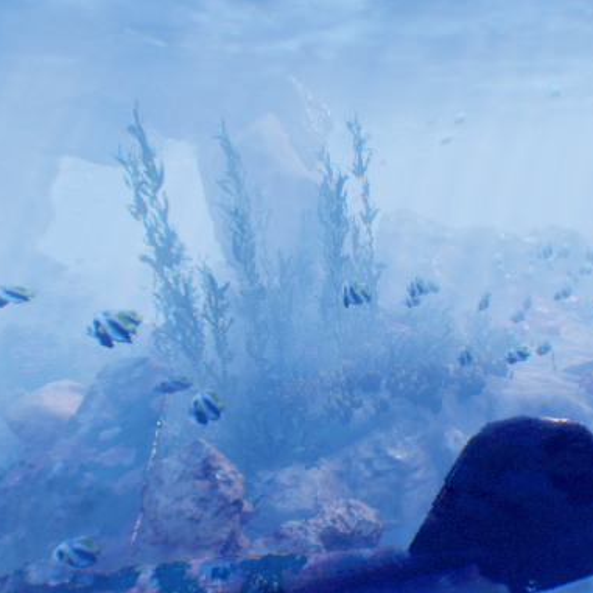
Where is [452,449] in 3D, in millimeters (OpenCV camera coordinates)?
(3756, 3686, 11326)

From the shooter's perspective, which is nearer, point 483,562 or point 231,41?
point 483,562

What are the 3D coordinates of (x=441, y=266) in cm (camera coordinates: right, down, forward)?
(792, -149, 2656)

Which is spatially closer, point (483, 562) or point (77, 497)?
point (483, 562)

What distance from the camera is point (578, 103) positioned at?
128 feet

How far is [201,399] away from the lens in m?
7.05

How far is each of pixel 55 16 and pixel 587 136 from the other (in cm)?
5989

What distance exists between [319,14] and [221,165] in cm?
915

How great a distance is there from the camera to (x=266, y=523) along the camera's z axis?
9300 millimetres

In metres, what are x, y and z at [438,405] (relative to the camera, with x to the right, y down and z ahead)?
(3.61, 2.79, 12.10)

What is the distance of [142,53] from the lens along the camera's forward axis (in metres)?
22.8

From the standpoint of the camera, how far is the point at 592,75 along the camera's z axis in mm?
30631

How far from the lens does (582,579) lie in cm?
1080

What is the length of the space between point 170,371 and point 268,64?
18772 millimetres

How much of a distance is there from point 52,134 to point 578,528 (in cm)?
2949

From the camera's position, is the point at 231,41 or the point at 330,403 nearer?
the point at 330,403

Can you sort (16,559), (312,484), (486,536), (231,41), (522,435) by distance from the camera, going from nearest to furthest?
(522,435) → (486,536) → (16,559) → (312,484) → (231,41)

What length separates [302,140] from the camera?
2798 centimetres

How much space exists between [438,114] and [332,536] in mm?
38943

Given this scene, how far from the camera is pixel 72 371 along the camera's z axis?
64.0ft

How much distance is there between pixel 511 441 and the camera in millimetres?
3945

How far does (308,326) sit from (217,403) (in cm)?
1421

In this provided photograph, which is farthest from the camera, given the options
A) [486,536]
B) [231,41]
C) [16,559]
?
[231,41]
